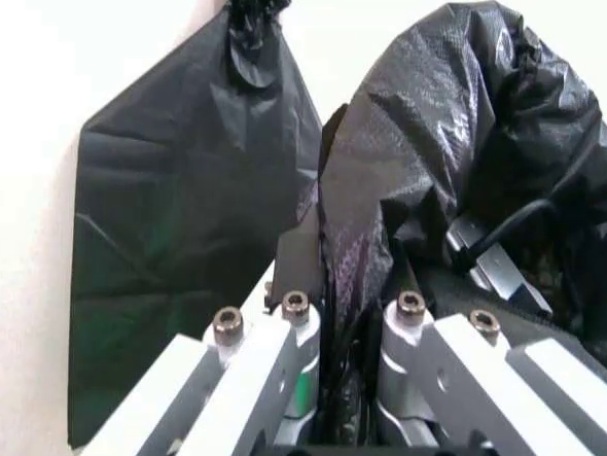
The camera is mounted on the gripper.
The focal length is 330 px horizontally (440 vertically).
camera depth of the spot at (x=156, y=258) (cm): 35
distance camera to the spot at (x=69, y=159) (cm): 32
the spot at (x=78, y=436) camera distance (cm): 33
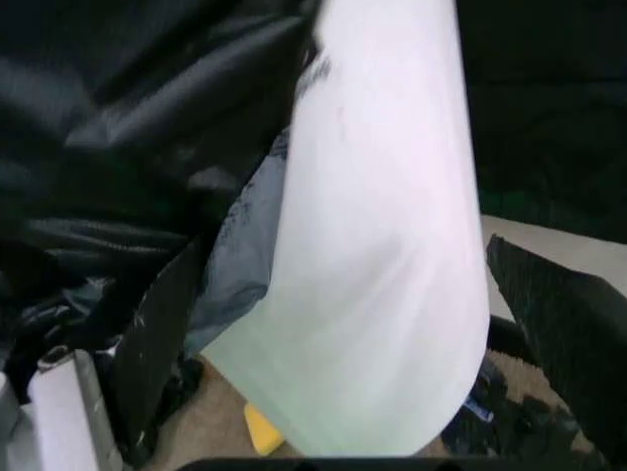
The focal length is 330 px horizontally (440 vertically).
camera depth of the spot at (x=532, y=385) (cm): 44
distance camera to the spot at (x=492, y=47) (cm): 32
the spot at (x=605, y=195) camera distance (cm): 32
